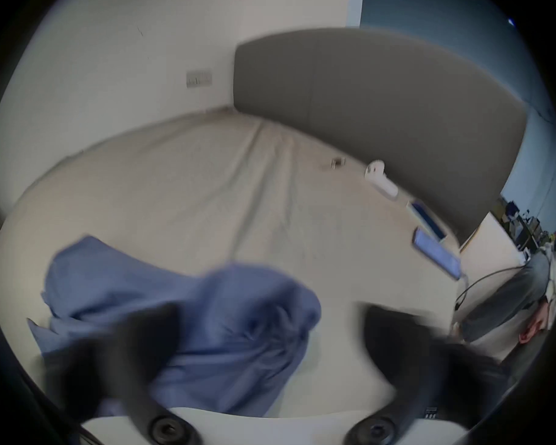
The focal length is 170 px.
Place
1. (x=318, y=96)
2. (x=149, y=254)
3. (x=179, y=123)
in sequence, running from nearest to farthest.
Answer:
1. (x=149, y=254)
2. (x=318, y=96)
3. (x=179, y=123)

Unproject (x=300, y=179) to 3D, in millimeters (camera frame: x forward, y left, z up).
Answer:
(418, -56, 106)

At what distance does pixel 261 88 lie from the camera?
752mm

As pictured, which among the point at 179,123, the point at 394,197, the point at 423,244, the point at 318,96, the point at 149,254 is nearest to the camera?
the point at 149,254

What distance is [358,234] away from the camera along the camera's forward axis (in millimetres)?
310

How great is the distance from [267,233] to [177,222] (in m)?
0.165

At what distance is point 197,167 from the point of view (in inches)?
16.40

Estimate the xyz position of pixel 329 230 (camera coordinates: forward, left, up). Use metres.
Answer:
(0.307, -0.095, -0.015)

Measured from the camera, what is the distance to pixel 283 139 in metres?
0.622

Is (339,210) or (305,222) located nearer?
(305,222)

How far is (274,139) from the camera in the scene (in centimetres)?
61.3

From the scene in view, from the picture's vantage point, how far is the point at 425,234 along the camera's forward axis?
32.7cm

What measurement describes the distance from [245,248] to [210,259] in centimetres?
5.7

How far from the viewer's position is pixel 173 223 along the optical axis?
0.274 metres

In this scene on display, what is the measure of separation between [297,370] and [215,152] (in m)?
0.559

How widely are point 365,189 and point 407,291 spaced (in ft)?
0.974

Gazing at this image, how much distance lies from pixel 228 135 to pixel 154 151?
0.294 metres

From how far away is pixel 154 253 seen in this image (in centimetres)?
22.6

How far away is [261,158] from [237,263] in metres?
0.344

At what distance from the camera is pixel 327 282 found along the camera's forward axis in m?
0.235

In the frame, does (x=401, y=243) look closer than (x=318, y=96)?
Yes

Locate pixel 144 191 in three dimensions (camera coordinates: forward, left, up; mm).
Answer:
(330, 320, 75)

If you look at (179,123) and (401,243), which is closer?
(401,243)
